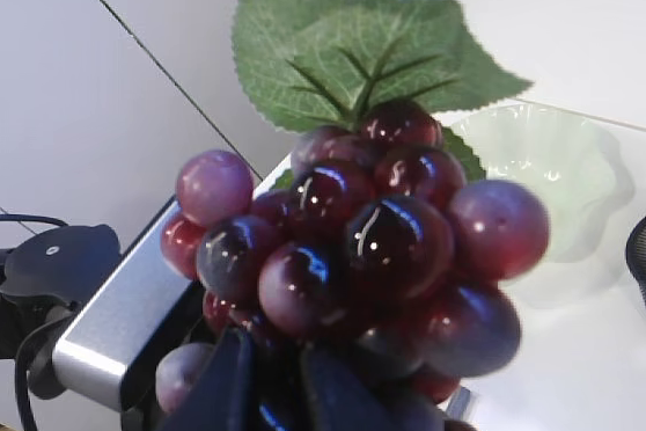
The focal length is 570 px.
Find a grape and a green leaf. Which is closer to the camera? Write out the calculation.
Grape: pixel (498, 220), depth ≈ 10.3 cm
Green leaf: pixel (320, 58), depth ≈ 12.5 cm
Depths: 10.3 < 12.5
Closer to the camera: grape
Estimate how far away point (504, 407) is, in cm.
48.3
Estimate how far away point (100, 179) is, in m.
1.203
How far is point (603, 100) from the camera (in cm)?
62.3
